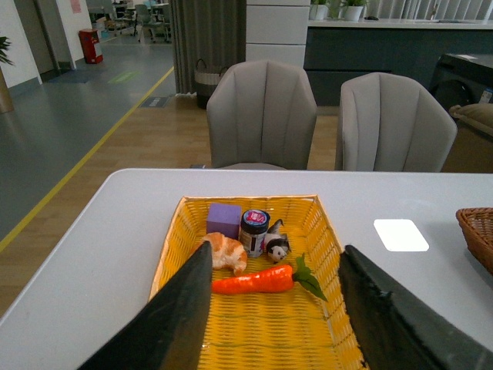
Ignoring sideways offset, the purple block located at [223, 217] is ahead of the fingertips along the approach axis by 0.367 metres.
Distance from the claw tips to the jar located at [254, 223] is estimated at 0.400 metres.
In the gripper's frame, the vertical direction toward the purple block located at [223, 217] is down.
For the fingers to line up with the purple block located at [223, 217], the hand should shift 0.047 metres to the left.
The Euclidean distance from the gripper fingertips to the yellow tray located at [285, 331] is 0.373 metres.
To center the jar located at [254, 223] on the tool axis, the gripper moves 0.006 metres to the right and 0.230 metres down.
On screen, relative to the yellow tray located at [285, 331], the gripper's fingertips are higher.
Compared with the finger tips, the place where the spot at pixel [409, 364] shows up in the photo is lower.
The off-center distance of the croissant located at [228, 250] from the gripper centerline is 0.037 metres to the left.
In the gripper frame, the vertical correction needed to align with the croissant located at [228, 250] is 0.272 metres down.
